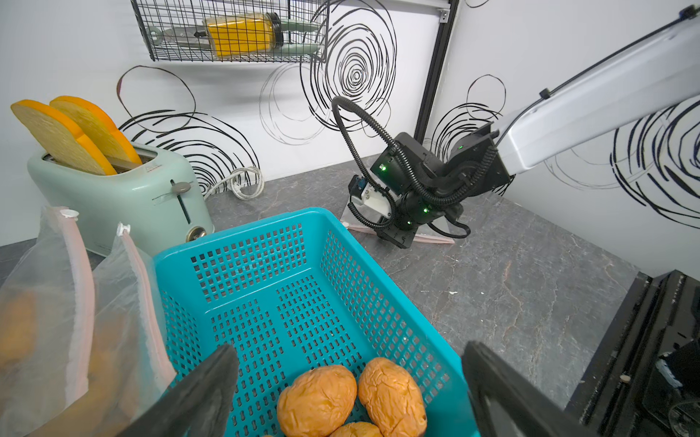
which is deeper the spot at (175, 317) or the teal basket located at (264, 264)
The teal basket located at (264, 264).
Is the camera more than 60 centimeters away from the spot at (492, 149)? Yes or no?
No.
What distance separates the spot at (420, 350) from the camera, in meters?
0.275 meters.
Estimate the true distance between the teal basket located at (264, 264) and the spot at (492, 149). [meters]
0.357 meters.
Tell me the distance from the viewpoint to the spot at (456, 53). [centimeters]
78.6 centimeters.
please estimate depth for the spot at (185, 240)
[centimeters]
41.3 centimeters.
